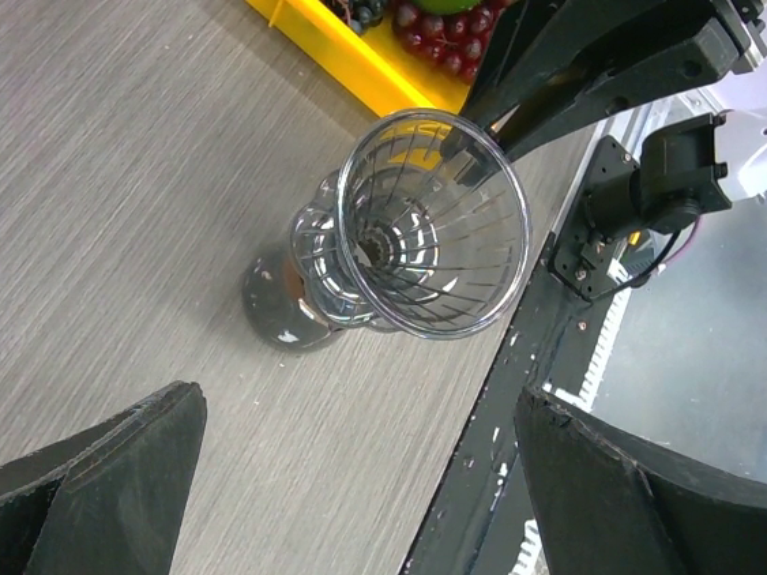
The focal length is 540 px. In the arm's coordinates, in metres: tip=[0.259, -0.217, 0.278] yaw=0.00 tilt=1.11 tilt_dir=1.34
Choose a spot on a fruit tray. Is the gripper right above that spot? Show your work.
Fruit tray: at (371, 64)
Going straight down, the gripper lands at: (208, 416)
Gap right in the picture ≈ 0.099 m
Gap up in the picture ≈ 0.271 m
Picture right, in the arm's axes = (cos(yaw), sin(yaw)) = (cos(0.00), sin(0.00)) = (1.000, 0.000)
Picture up, in the arm's axes = (-sin(yaw), cos(yaw)) = (0.000, 1.000)
Move = gap right × picture right + gap up × picture up = 0.099 × (1.000, 0.000) + 0.271 × (0.000, 1.000) = (0.099, 0.271) m
Target = tip + move = (0.259, -0.217) + (0.099, 0.271) = (0.358, 0.054) m
Distance to move = √(0.099² + 0.271²) = 0.289 m
Lined up (within 0.02 m)? 0.289 ≥ 0.02, so no
